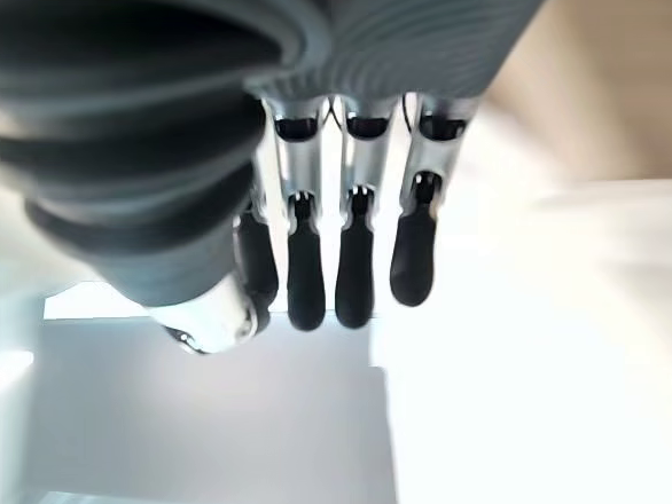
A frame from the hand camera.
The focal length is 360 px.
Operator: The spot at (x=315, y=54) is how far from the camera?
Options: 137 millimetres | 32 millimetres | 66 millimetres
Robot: 66 millimetres
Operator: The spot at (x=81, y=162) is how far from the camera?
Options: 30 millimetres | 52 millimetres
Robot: 52 millimetres
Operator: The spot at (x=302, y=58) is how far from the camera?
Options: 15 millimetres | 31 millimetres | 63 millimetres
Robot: 63 millimetres
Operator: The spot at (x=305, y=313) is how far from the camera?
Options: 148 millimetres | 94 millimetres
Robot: 148 millimetres
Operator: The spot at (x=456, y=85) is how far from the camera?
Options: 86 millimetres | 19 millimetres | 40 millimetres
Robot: 86 millimetres
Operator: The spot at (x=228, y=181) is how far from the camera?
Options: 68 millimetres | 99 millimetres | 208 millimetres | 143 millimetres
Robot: 68 millimetres
